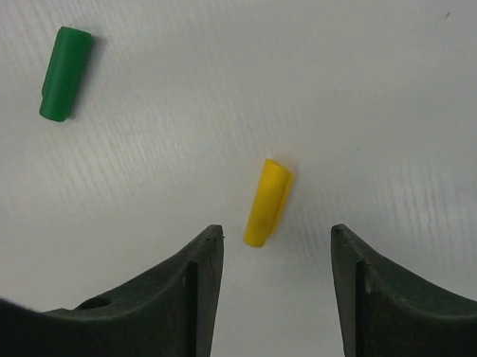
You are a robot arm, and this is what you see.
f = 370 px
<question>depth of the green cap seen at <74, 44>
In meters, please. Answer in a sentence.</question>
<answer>Relative to the camera, the green cap seen at <74, 44> sits at a depth of 0.155 m.</answer>
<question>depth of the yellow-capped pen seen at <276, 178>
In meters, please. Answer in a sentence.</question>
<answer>Relative to the camera, the yellow-capped pen seen at <276, 178> sits at a depth of 0.166 m.</answer>
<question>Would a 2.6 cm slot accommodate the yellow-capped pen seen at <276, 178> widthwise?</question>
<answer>Yes</answer>
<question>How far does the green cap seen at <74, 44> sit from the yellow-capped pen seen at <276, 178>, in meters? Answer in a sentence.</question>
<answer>The 3D distance between the yellow-capped pen seen at <276, 178> and the green cap seen at <74, 44> comes to 0.103 m.</answer>
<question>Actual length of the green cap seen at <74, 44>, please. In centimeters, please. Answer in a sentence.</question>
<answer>From one end to the other, the green cap seen at <74, 44> is roughly 4.1 cm.</answer>
